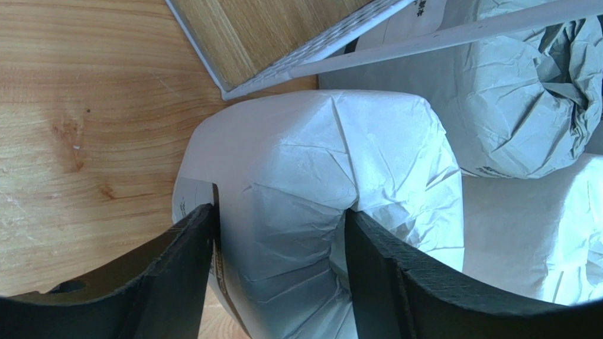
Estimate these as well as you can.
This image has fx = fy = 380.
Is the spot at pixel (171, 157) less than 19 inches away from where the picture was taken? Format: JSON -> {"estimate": true}
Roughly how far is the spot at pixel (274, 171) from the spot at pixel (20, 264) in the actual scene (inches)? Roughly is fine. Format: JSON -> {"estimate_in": 6}
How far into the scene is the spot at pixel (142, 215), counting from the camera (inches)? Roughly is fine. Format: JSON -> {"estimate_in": 8}
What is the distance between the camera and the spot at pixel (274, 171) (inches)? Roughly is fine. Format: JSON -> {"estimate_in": 4}
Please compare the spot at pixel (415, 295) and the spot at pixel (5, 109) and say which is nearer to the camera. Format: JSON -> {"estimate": "spot at pixel (415, 295)"}
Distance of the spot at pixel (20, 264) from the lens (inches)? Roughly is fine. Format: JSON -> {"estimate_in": 7}
